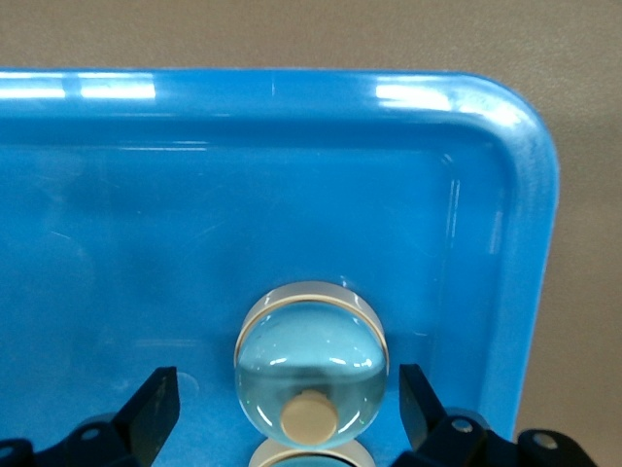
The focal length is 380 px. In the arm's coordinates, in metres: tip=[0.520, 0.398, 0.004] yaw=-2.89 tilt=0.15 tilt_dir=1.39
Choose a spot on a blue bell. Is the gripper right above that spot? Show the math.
Blue bell: pixel (311, 368)
Spot straight below the gripper: (288, 372)
Offset right in the image ≈ 0.012 m
Offset up in the image ≈ 0.023 m
Image right, in the arm's axes = (cos(yaw), sin(yaw)) = (cos(-2.89), sin(-2.89)) = (-0.969, -0.249)
Image up, in the arm's axes = (-sin(yaw), cos(yaw)) = (0.249, -0.969)
Move = offset right · image right + offset up · image up = 0.012 · (-0.969, -0.249) + 0.023 · (0.249, -0.969) = (-0.006, -0.025) m
Target = tip + move = (0.520, 0.398) + (-0.006, -0.025) = (0.514, 0.373) m
Length of the move = √((-0.006)² + (-0.025)²) = 0.026 m
Lined up (within 0.02 m)? 0.026 ≥ 0.02, so no
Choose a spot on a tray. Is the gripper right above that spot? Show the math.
Tray: pixel (504, 291)
Spot straight below the gripper: (288, 372)
Offset right in the image ≈ 0.076 m
Offset up in the image ≈ 0.048 m
Image right, in the arm's axes = (cos(yaw), sin(yaw)) = (cos(-2.89), sin(-2.89)) = (-0.969, -0.249)
Image up, in the arm's axes = (-sin(yaw), cos(yaw)) = (0.249, -0.969)
Move = offset right · image right + offset up · image up = 0.076 · (-0.969, -0.249) + 0.048 · (0.249, -0.969) = (-0.062, -0.065) m
Target = tip + move = (0.520, 0.398) + (-0.062, -0.065) = (0.458, 0.333) m
Length of the move = √((-0.062)² + (-0.065)²) = 0.090 m
Lined up (within 0.02 m)? 0.090 ≥ 0.02, so no
